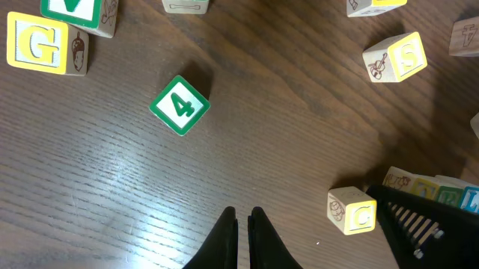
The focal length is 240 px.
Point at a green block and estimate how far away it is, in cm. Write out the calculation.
Pixel: (180, 105)
Opposite edges: (164, 123), (195, 89)
Apparent size = √((195 − 164)² + (123 − 89)²) = 46 px
Real size ≈ 3.0 cm
Depth = focal length × real size / apparent size = 240 × 3.0 / 46 = 15.7 cm
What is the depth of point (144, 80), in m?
0.181
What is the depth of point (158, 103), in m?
0.158
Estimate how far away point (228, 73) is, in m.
0.192
